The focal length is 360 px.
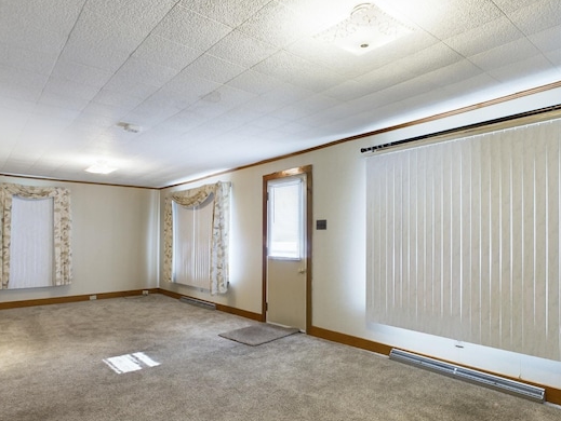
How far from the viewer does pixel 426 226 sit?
3.40 metres

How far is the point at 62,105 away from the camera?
319 cm

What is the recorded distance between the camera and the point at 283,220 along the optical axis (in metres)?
5.27

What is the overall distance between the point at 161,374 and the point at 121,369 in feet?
1.44

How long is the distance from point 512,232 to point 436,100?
49.6 inches

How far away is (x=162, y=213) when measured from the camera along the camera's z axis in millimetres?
8297

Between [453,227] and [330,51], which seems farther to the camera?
[453,227]

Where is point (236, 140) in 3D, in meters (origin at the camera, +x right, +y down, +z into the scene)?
(-0.53, -0.83, 4.38)

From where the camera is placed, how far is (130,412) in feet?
8.38

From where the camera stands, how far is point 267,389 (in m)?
2.95

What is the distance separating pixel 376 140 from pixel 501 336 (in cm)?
223

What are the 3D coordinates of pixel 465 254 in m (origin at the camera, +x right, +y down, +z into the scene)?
(1.60, 0.38, 3.12)

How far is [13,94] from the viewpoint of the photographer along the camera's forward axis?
2.96 meters

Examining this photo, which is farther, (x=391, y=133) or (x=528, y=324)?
(x=391, y=133)

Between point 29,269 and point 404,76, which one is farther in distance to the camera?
point 29,269

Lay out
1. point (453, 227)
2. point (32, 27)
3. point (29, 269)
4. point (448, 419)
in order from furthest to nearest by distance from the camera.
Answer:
point (29, 269) > point (453, 227) > point (448, 419) > point (32, 27)

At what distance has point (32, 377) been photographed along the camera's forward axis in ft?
10.6

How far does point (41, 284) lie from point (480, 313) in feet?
24.0

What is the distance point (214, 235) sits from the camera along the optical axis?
6.25 metres

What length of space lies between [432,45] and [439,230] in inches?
66.5

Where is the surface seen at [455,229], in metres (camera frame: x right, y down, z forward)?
(1.55, 0.17, 3.20)

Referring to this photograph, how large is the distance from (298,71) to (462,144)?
1641mm

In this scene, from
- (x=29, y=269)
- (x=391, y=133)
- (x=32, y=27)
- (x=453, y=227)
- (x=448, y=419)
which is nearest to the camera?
(x=32, y=27)
